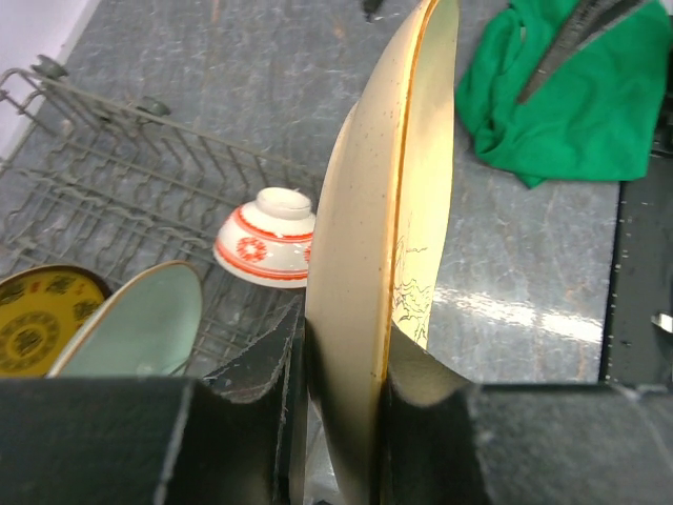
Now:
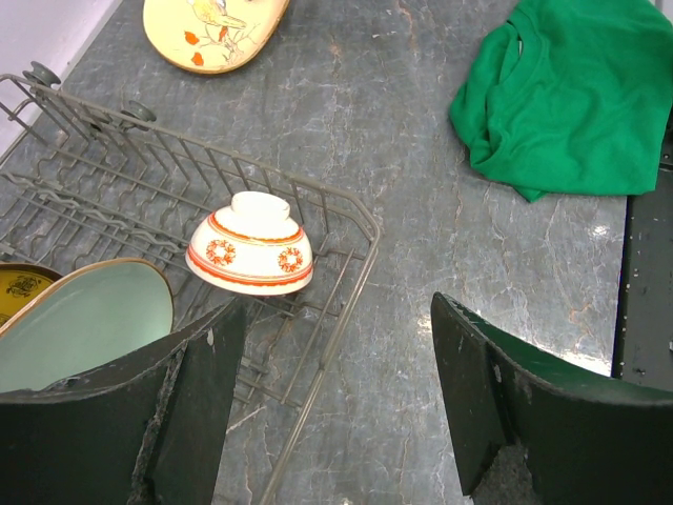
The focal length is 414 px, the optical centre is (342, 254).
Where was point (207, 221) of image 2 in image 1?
[233, 218]
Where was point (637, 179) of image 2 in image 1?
[629, 166]
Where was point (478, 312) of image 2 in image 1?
[484, 294]
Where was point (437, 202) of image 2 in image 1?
hidden
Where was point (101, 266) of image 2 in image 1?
[150, 273]
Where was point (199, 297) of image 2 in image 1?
[222, 285]
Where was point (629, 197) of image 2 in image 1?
[621, 183]
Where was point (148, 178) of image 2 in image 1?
[161, 168]
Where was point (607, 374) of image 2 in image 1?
[597, 346]
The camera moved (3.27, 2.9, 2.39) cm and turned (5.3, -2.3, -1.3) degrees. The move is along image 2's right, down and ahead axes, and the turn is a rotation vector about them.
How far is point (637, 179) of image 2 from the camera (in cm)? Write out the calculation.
In image 1: (629, 166)
Lens distortion: small
Without the rotation = (629, 166) rotated by (-5.3, 2.3, 1.3) degrees = (651, 210)
Parallax in y = 210 − 179 = 31 px
Pixels from centre = 210 − 254 = -44 px
Depth = (focal length × move down − pixels from centre × move ahead) / parallax = (414 × 2.9 − (-44) × 2.39) / 31 = (1200.6 − (-105.16)) / 31 = 1305.76 / 31 = 42.1 cm
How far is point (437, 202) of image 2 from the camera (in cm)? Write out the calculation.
In image 1: hidden, so can't triangulate
Estimated depth ≈ 44.2 cm
